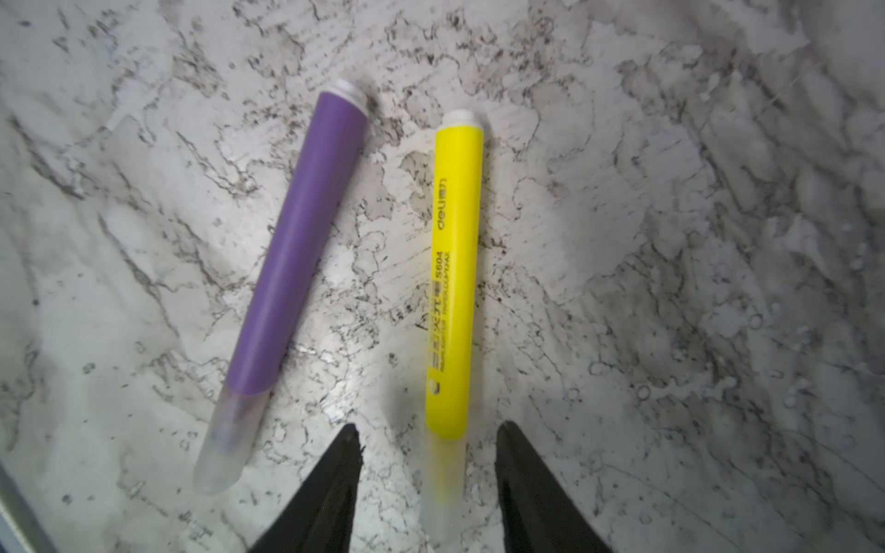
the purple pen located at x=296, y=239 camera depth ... 0.10 m
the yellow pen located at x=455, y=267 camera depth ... 0.10 m
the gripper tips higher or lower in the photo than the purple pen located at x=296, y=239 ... lower
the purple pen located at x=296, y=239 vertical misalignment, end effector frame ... 0.05 m up
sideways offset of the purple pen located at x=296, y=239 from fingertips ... 0.04 m left
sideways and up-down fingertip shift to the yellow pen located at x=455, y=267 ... 0.01 m right, 0.05 m up
